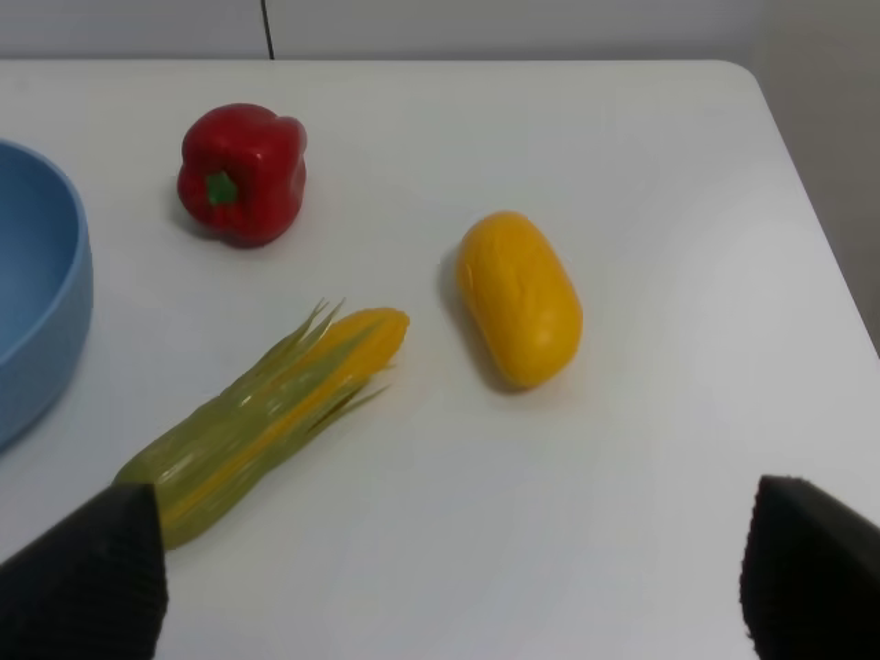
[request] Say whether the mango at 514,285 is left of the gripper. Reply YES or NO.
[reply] NO.
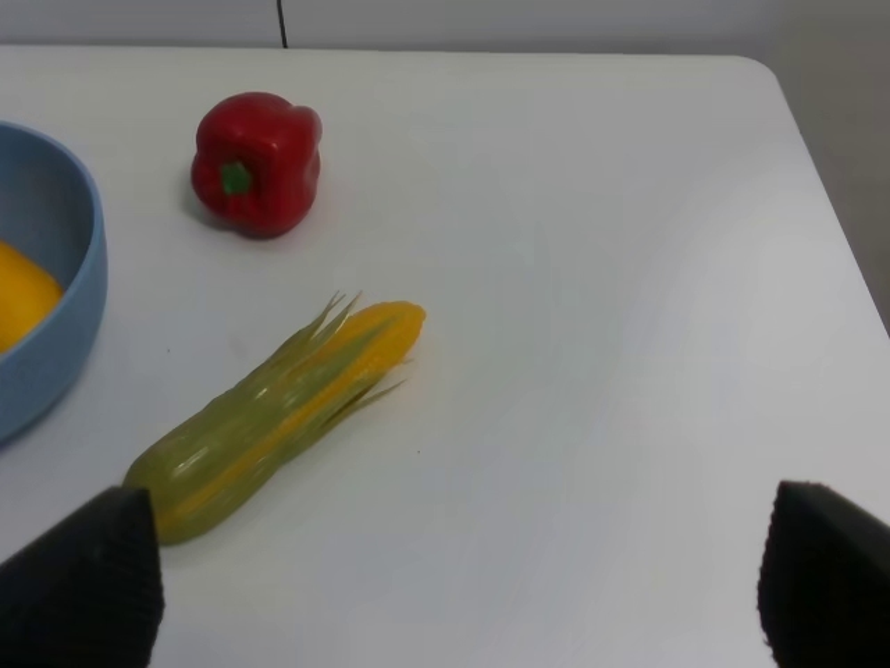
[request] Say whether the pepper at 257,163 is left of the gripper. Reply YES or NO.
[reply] YES.
